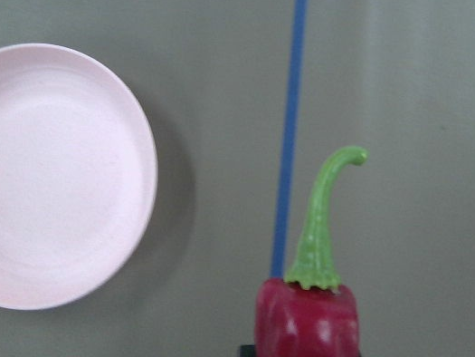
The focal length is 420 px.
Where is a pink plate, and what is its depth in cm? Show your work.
Pixel: (68, 150)
Opposite edges: (68, 49), (68, 302)
Apparent span = 302 - 49 = 253 px
True span ≈ 18.9 cm
Distance = focal length × true span / apparent span = 420 × 18.9 / 253 = 31.4 cm
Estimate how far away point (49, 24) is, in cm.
36.3
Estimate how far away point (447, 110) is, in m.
0.334
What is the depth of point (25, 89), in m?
0.348
